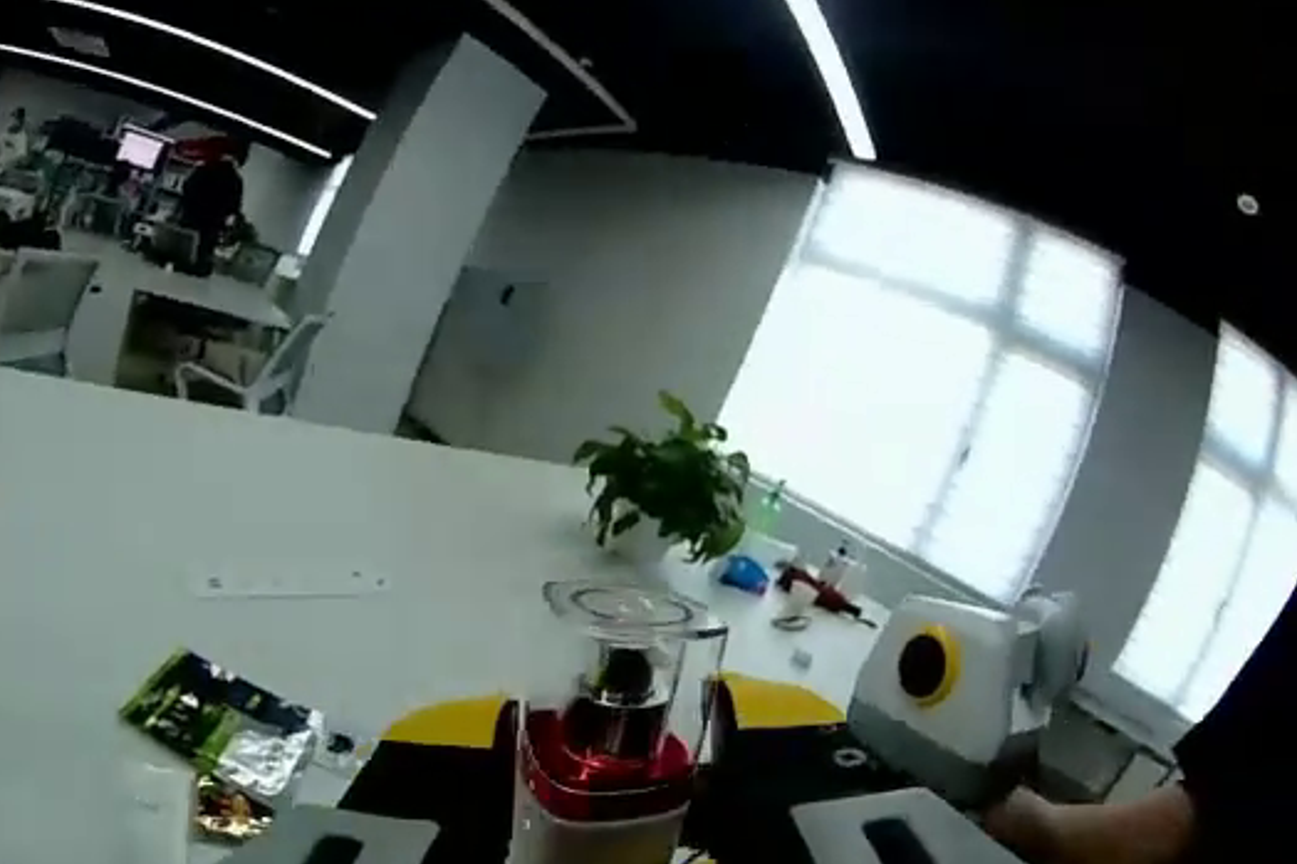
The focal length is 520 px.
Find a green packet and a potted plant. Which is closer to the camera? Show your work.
Green packet: pixel (238, 734), depth ≈ 29.6 cm
Potted plant: pixel (669, 491), depth ≈ 102.5 cm
Compare the depths: 29.6 < 102.5
Answer: green packet
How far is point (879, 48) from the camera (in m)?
1.620
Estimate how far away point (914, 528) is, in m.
2.064
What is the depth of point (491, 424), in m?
3.538
